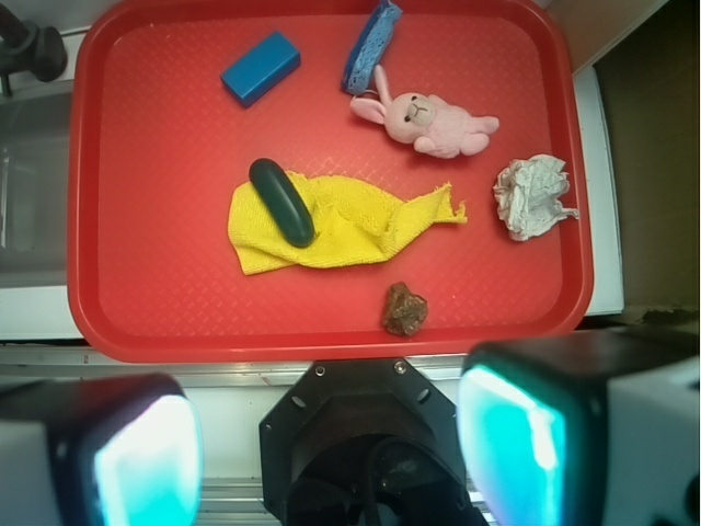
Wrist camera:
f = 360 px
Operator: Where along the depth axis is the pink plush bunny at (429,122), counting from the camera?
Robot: 11.4 in
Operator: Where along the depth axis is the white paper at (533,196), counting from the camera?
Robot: 11.4 in
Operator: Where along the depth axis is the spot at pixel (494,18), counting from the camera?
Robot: 12.7 in
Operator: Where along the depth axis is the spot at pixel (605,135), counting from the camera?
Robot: 12.3 in
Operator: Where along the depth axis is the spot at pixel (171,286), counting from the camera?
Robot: 12.1 in
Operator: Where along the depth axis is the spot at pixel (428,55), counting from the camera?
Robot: 12.6 in
